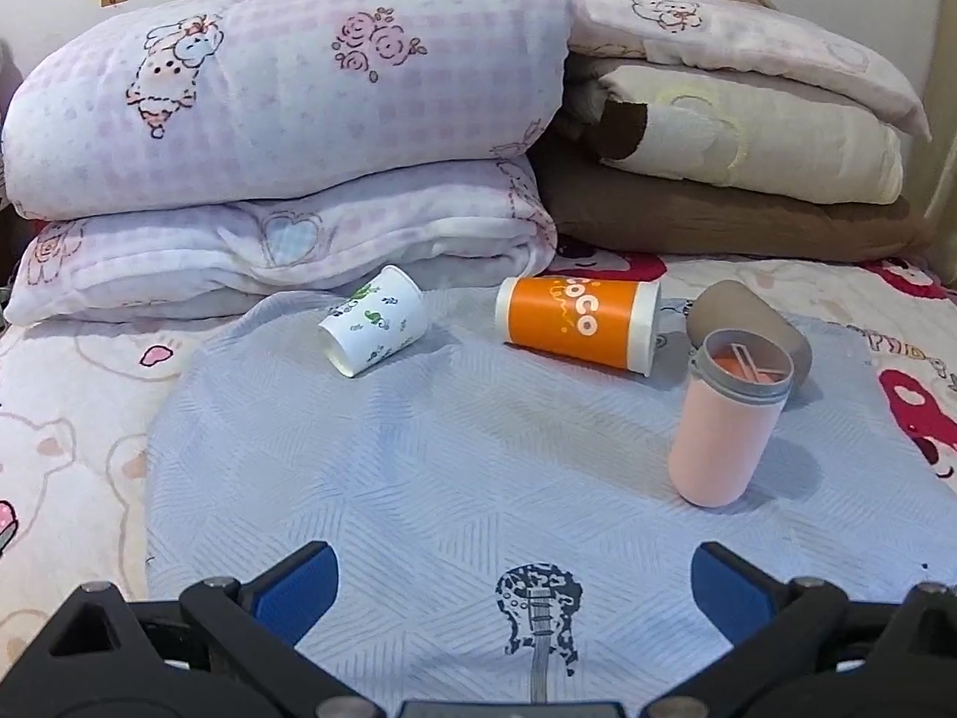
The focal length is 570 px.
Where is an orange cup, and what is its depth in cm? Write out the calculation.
Position in the image: (600, 321)
Edge pixels: (572, 357), (579, 277)
Apparent span = √((579 − 572)² + (357 − 277)²) = 80 px
Physical span ≈ 6.8 cm
Depth = focal length × physical span / apparent span = 570 × 6.8 / 80 = 48.5 cm
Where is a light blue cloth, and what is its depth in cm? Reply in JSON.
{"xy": [470, 476], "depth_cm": 39.2}
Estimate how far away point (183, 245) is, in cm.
49.6
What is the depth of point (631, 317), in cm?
43.7
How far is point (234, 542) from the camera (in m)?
0.330
